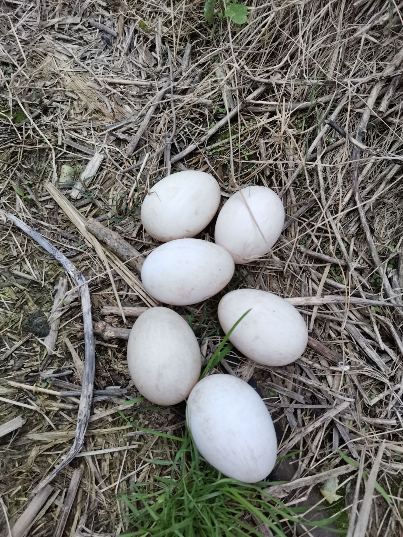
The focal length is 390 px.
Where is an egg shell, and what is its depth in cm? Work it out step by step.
Location: (232, 428)
Edge pixels: (203, 378), (262, 478)
Span in the image = sqrt((262 - 203)^2 + (478 - 378)^2) = 116 px
True span: about 6.3 cm
Depth = focal length * true span / span in the image = 390 * 6.3 / 116 = 21.2 cm
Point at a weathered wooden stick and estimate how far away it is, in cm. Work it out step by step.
Location: (218, 125)
Edge pixels: (172, 163), (266, 85)
Span in the image = sqrt((266 - 172)^2 + (163 - 85)^2) = 122 px
True span: about 8.9 cm
Depth = focal length * true span / span in the image = 390 * 8.9 / 122 = 28.5 cm
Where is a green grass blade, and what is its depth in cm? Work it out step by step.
Location: (220, 347)
Edge pixels: (200, 379), (250, 308)
Span in the image = sqrt((250 - 200)^2 + (379 - 308)^2) = 87 px
True span: about 5.3 cm
Depth = focal length * true span / span in the image = 390 * 5.3 / 87 = 23.8 cm
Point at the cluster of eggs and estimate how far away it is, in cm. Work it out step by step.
Location: (194, 282)
Edge pixels: (198, 173), (228, 476)
Span in the image = sqrt((228 - 198)^2 + (476 - 173)^2) = 304 px
True span: about 18.3 cm
Depth = focal length * true span / span in the image = 390 * 18.3 / 304 = 23.5 cm
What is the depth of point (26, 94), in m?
0.29
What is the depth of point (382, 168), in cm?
27.0
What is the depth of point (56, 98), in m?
0.29
